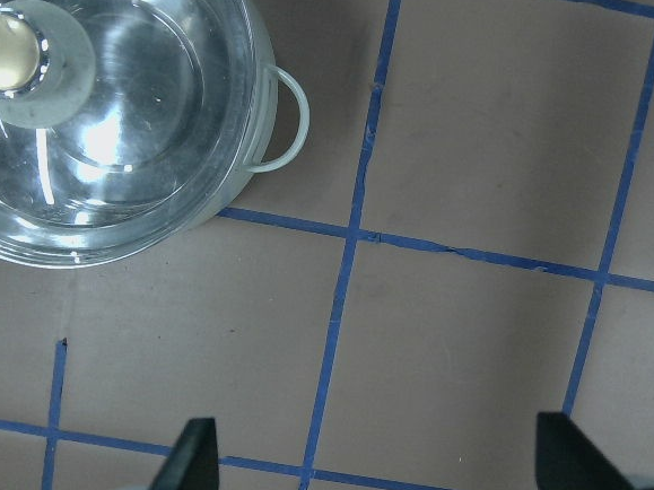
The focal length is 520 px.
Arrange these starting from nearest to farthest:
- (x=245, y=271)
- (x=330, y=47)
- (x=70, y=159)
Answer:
(x=70, y=159)
(x=330, y=47)
(x=245, y=271)

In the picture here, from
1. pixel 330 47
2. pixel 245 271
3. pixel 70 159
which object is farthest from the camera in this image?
pixel 245 271

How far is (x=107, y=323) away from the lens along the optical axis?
48.7 cm

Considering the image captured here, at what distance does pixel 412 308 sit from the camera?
0.487 meters

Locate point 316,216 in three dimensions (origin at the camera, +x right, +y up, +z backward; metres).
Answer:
(-0.009, 0.026, -0.473)

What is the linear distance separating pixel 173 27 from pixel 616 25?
37.6 centimetres

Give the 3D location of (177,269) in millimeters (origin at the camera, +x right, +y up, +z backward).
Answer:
(-136, -22, -480)

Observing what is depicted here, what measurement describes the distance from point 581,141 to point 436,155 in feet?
0.431

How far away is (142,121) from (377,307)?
0.844 feet

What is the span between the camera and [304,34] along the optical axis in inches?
17.59

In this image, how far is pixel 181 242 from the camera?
476mm

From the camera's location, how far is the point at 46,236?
0.354 meters

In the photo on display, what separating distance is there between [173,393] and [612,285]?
0.426 metres

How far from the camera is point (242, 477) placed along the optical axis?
20.16 inches

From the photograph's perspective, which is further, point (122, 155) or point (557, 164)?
point (557, 164)

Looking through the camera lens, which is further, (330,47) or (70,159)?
(330,47)

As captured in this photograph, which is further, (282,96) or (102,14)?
(282,96)

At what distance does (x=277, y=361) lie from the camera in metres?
0.494

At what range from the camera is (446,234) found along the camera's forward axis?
1.562 feet

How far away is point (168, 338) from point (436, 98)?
327 mm

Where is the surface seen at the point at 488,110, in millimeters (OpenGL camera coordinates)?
(143, 120, -458)

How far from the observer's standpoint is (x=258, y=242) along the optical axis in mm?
476

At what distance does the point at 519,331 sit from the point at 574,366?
0.066m
